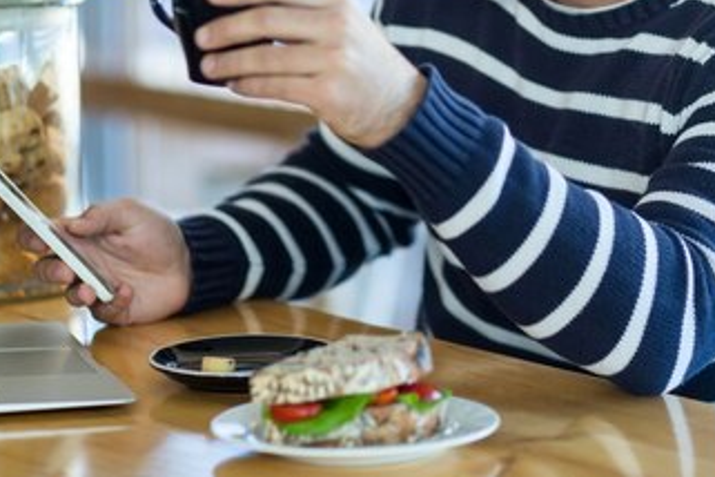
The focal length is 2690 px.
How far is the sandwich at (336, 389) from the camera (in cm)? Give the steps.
Endpoints: (250, 402), (445, 397)
Real span ≈ 12.3 cm
Span in pixels = √((445 − 250)² + (402 − 397)²) = 195 px
Depth = focal length × real span ÷ span in pixels = 2690 × 12.3 ÷ 195 = 169.7 cm
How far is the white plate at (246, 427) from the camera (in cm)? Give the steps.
Endpoints: (214, 438), (500, 427)
Real span ≈ 18.3 cm
Span in pixels = √((500 − 214)² + (438 − 427)²) = 286 px
Depth = focal length × real span ÷ span in pixels = 2690 × 18.3 ÷ 286 = 172.1 cm
